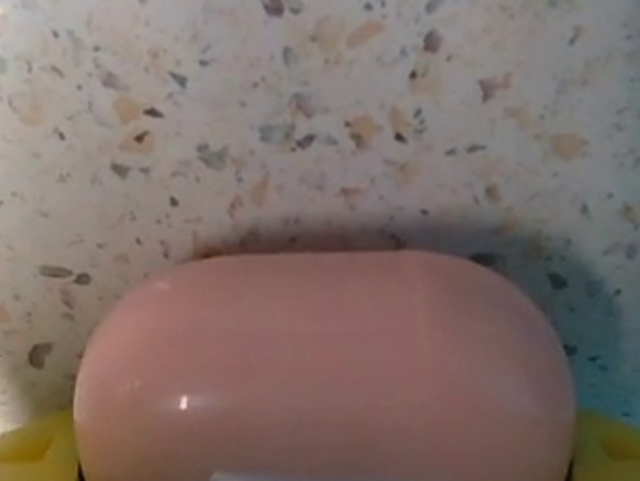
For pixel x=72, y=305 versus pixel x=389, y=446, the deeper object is pixel x=72, y=305.
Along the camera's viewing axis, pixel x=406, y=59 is 70 mm out.
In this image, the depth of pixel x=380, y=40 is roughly 69 mm.
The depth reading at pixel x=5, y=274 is 82 mm.
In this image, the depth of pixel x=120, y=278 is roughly 83 mm.
